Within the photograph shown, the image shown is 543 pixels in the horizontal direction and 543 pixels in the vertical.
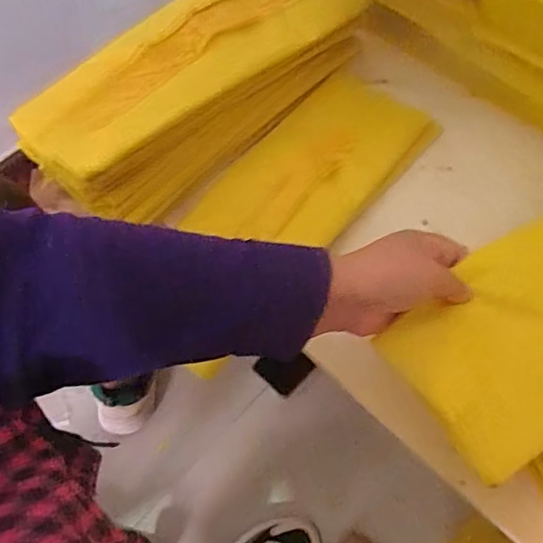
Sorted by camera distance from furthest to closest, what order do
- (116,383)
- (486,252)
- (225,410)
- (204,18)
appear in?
(225,410) → (116,383) → (204,18) → (486,252)

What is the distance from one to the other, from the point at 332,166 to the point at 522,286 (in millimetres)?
227

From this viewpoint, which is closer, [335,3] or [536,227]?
[536,227]

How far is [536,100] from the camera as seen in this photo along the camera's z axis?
553mm

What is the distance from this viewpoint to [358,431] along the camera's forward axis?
2.725ft

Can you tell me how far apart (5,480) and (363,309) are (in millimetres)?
225

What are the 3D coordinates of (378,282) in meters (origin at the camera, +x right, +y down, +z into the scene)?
(0.071, 0.008, 0.349)

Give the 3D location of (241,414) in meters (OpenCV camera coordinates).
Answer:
(-0.049, 0.234, 0.862)

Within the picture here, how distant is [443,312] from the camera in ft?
1.28

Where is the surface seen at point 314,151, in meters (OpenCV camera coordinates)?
(0.045, -0.124, 0.546)

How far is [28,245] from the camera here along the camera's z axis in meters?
0.28

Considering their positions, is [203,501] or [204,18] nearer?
[204,18]

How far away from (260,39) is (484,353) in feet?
1.18

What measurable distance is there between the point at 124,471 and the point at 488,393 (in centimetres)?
63.6

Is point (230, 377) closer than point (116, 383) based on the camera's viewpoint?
No

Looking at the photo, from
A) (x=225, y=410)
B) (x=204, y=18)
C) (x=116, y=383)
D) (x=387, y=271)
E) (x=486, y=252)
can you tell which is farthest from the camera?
(x=225, y=410)

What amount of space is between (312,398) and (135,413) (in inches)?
11.05

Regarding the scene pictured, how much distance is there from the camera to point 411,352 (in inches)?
14.82

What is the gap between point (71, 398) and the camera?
0.79 metres

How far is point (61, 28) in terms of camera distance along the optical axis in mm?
883

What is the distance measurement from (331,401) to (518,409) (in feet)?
1.70

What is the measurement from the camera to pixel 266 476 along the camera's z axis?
2.695 ft

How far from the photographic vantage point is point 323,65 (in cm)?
61.4
